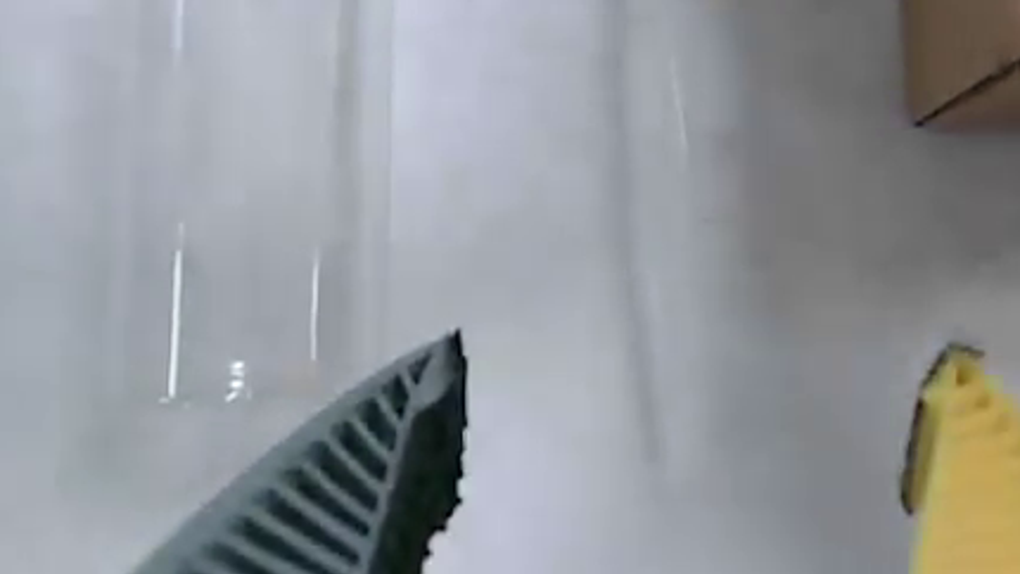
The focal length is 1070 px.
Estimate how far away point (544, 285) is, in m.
0.181
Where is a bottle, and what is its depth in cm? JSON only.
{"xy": [250, 209], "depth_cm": 18.7}
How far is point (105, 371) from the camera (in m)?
0.188
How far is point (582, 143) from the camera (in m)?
0.182
